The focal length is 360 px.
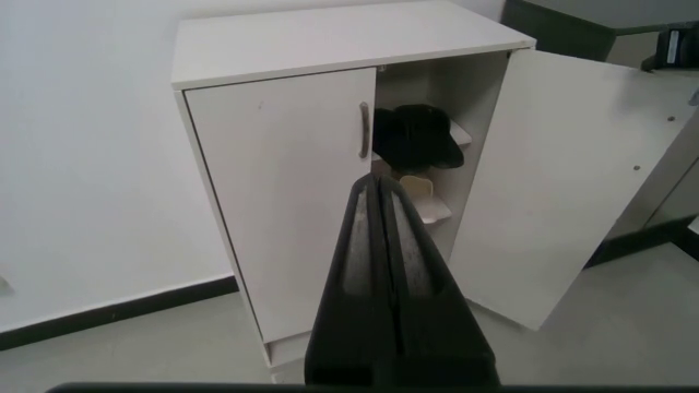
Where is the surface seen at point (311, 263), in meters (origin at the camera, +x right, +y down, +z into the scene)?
(-0.065, 0.109, 0.640)

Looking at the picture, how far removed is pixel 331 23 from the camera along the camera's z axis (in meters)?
0.532

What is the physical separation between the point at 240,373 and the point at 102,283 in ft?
1.297

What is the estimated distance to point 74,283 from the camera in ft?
2.728

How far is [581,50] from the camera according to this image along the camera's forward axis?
584mm

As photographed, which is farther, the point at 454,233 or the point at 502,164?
the point at 454,233

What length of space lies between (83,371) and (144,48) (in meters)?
0.767

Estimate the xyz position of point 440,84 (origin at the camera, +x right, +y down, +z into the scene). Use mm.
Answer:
(189, -240, 735)

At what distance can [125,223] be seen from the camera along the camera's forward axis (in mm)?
768

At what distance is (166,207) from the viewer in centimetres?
77.5

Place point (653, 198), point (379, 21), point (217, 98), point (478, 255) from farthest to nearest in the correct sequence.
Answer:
point (653, 198) → point (478, 255) → point (379, 21) → point (217, 98)

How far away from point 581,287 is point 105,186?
1257mm

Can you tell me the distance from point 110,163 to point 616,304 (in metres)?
1.328

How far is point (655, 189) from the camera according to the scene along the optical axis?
92.2 centimetres

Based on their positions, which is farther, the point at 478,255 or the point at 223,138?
the point at 478,255

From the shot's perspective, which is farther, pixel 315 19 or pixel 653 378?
pixel 653 378

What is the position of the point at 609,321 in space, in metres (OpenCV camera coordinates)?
(0.727, 0.332, 0.994)

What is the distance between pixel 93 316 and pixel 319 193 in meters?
0.757

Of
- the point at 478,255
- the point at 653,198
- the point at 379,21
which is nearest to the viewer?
the point at 379,21

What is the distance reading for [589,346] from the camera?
94.5cm

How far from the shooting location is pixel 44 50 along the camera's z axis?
1.775 ft

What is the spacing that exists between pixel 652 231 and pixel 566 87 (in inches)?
38.68

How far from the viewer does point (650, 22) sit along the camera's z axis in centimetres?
57.8
